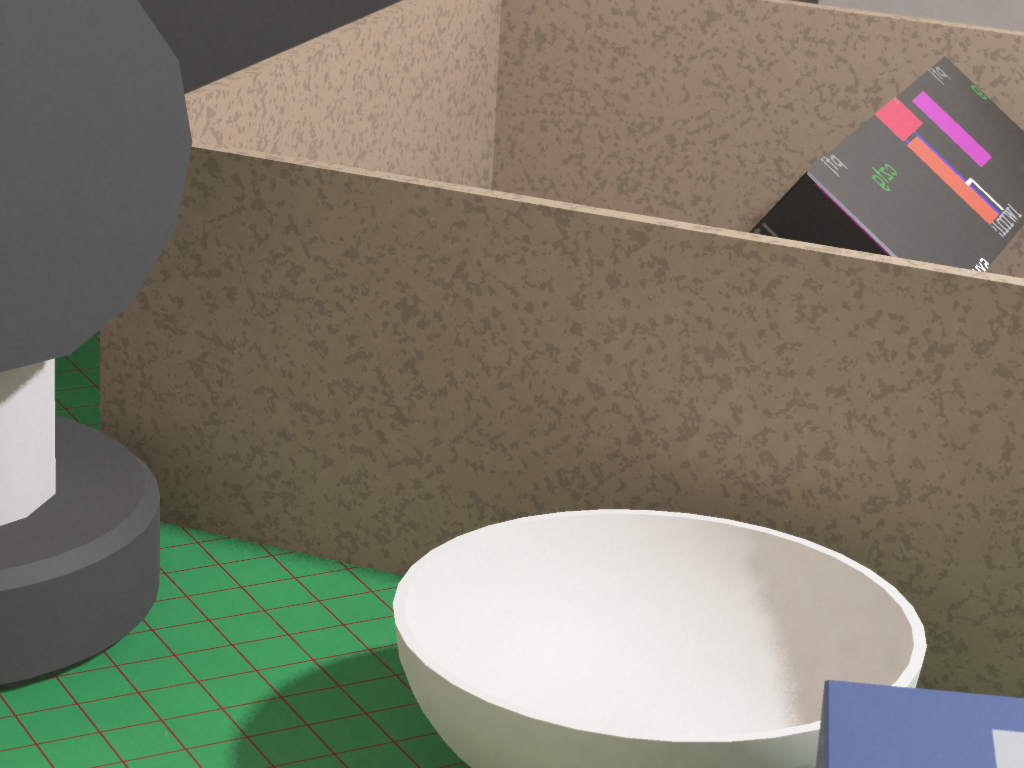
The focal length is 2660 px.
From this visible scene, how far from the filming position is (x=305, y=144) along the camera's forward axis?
895mm

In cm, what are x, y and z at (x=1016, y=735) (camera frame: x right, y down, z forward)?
(10.2, 7.1, 53.7)

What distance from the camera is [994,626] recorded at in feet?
2.351

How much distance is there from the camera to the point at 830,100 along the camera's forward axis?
99.8 cm

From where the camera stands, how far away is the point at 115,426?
80.7 cm

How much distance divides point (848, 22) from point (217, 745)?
429mm

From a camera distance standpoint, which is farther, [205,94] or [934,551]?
[205,94]

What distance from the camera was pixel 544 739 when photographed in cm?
60.7

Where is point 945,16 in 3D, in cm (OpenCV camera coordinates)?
(54.9, -46.6, 336.7)

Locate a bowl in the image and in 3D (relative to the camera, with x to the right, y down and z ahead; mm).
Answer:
(642, 641), at (35, 70, 717)

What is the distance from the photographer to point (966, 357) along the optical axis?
0.696 meters

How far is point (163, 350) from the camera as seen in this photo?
792mm

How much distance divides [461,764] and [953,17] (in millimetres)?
2803

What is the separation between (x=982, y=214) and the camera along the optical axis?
0.863 meters

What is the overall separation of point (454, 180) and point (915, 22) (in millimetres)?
185

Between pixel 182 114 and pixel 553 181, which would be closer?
pixel 182 114

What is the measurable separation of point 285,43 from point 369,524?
55.1 centimetres

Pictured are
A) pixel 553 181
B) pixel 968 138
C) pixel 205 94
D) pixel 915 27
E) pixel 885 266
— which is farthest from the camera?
pixel 553 181
